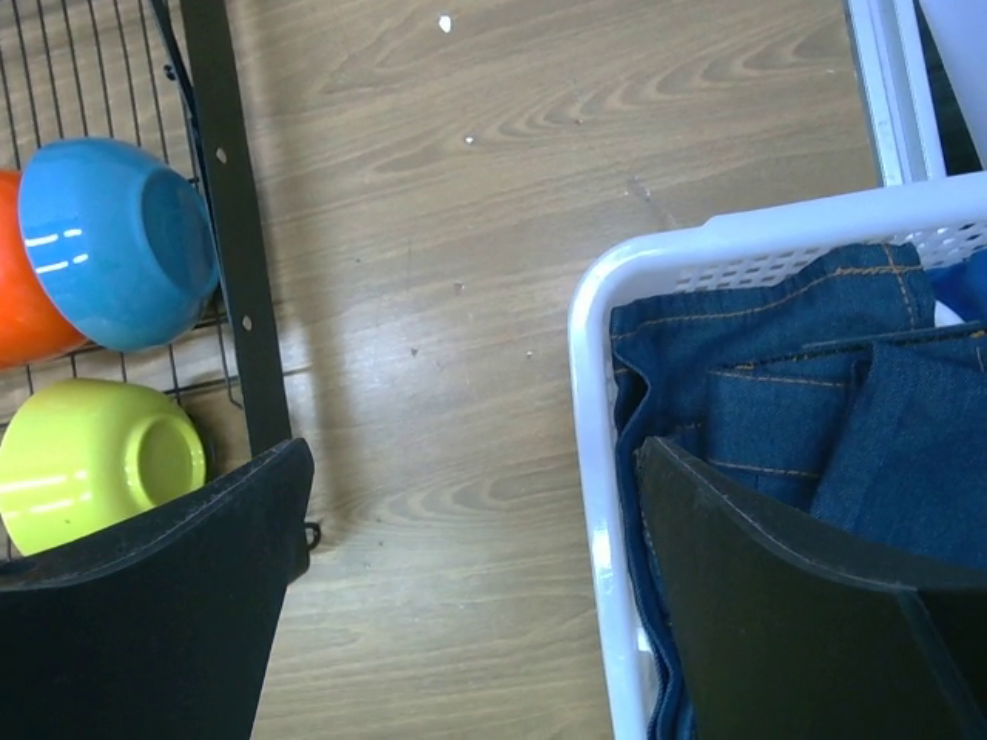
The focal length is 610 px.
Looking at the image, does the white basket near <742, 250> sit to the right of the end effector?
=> Yes
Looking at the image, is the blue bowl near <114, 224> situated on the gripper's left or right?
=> left
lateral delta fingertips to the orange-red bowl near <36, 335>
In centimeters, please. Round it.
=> 24 left
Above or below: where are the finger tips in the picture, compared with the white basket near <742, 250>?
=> Below
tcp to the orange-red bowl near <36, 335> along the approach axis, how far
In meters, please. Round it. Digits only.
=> 0.15
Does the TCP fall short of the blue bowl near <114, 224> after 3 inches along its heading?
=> Yes
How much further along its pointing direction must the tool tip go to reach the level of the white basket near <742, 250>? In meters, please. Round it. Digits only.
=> 0.12
